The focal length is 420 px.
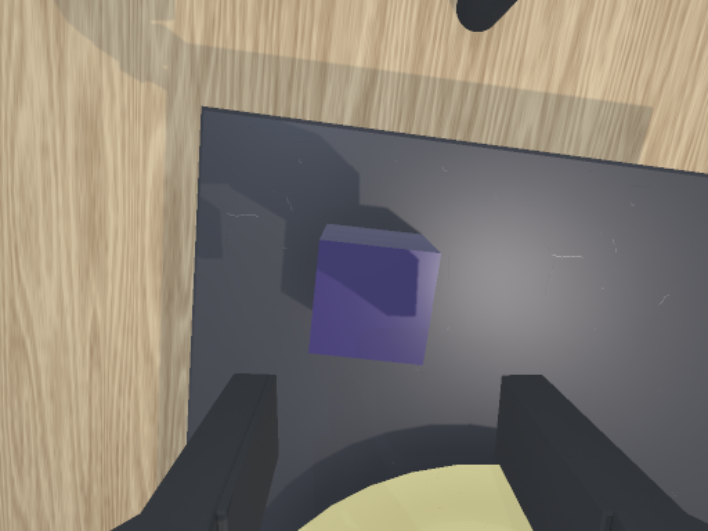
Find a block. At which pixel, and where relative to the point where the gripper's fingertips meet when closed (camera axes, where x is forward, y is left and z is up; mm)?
(374, 295), offset (56, 1, 26)

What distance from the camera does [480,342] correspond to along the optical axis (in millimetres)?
216

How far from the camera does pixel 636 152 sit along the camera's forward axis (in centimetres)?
89.8

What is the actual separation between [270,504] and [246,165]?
0.186m

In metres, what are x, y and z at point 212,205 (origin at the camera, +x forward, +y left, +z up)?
(0.201, 0.067, 0.028)

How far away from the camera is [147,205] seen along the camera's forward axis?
0.925 metres

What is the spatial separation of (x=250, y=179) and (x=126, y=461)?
1151mm

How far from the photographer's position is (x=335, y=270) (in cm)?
16.1

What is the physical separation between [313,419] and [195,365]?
2.67 inches

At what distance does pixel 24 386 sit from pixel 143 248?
0.471 m

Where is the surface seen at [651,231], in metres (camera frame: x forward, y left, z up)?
(0.203, -0.143, 0.016)

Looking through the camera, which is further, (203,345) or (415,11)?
(415,11)

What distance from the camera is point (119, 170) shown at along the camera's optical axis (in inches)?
35.79

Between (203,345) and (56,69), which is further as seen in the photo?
(56,69)

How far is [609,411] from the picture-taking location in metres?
0.225

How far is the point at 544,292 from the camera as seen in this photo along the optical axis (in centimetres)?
21.0

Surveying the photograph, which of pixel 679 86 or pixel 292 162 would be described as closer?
pixel 292 162

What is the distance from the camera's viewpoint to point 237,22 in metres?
0.843
